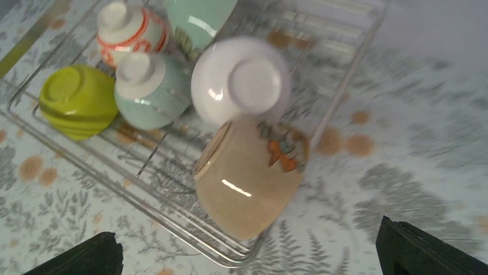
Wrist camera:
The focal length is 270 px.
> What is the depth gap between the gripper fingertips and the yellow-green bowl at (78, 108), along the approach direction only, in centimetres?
around 25.5 centimetres
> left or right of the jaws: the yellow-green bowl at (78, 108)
left
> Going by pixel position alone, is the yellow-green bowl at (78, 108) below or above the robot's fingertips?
above
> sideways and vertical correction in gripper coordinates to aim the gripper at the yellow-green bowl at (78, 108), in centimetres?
22.2 centimetres left, 2.5 centimetres down
